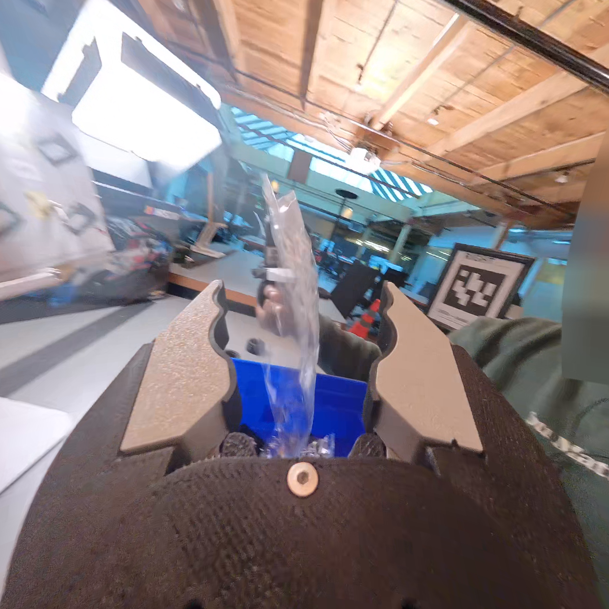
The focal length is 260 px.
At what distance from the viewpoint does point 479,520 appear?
45 mm

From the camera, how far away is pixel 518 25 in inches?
76.82

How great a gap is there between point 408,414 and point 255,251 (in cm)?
311.9

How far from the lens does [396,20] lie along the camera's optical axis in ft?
8.913

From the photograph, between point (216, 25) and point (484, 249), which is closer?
point (484, 249)

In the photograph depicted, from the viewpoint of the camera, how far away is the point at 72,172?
34.3 cm

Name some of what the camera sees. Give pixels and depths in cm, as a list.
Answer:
- blue bin [339, 405]: 40.7 cm

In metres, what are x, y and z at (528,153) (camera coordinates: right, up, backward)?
(3.645, 2.452, -4.162)

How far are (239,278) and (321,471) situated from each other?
1.009 m

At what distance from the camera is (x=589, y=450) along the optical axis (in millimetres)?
268

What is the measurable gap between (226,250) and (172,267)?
938 millimetres

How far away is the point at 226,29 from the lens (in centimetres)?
325.9

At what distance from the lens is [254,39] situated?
371.8cm

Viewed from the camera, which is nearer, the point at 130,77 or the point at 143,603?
the point at 143,603

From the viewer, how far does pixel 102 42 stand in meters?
0.354

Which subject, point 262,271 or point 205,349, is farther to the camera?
point 262,271

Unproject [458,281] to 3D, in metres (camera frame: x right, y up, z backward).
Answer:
(0.548, 0.081, -0.908)

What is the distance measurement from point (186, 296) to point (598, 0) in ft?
12.113
